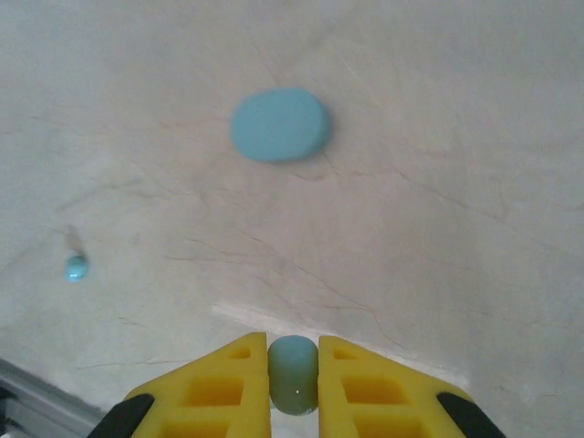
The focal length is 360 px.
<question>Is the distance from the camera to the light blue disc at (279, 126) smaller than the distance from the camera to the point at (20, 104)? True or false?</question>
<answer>true</answer>
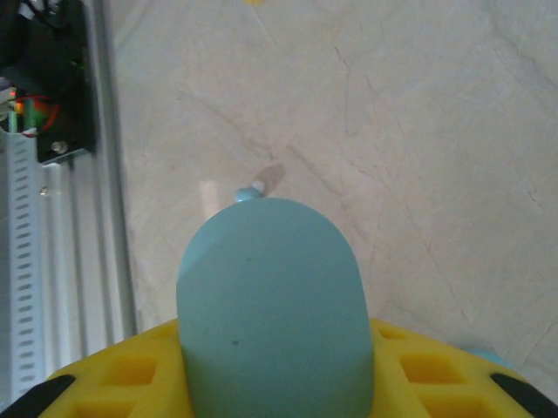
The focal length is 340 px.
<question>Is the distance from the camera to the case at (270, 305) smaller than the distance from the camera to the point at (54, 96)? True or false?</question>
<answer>true</answer>
